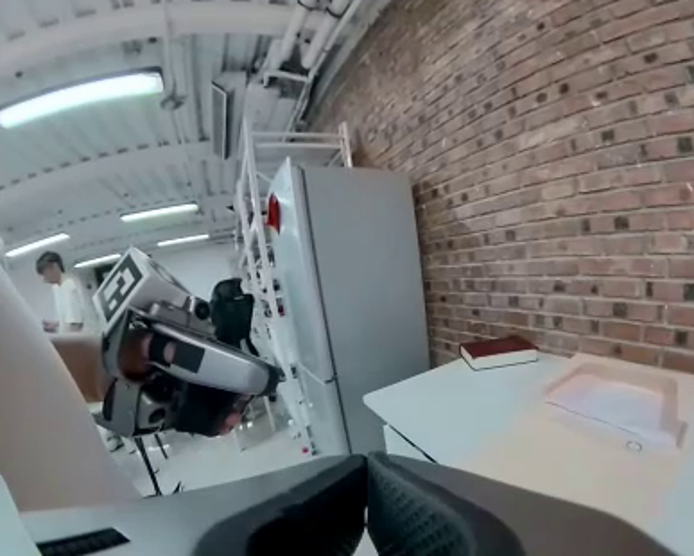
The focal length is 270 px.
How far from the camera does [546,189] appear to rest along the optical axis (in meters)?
0.757

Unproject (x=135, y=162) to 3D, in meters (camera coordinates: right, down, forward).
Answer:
(-2.808, -1.617, 3.095)

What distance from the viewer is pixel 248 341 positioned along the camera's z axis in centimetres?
236.4

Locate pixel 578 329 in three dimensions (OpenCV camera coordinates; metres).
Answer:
(0.735, 0.141, 0.687)

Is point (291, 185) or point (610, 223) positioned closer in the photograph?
point (610, 223)

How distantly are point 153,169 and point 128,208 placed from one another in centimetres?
145.1

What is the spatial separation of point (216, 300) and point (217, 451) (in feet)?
3.873

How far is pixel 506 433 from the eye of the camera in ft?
1.470

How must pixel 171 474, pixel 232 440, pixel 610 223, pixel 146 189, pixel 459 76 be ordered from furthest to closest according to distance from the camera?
pixel 146 189, pixel 232 440, pixel 171 474, pixel 459 76, pixel 610 223

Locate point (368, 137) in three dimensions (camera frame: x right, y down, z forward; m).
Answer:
(0.129, -0.908, 1.683)

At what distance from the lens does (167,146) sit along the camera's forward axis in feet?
9.963

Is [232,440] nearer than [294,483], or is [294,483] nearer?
[294,483]

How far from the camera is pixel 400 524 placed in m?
0.068

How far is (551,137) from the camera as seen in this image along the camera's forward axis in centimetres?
70.8

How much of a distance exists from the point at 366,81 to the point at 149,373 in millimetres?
1966

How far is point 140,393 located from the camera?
19.1 centimetres

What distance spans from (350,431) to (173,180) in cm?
453.1

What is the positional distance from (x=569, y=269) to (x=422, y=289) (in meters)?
0.682

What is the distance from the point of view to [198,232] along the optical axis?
15.728 feet

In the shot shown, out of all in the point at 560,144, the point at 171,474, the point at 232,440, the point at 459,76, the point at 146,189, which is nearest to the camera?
the point at 560,144

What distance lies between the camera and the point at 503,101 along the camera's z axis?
839 millimetres

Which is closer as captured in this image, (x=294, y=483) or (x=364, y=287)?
(x=294, y=483)

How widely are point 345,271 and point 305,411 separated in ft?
3.147
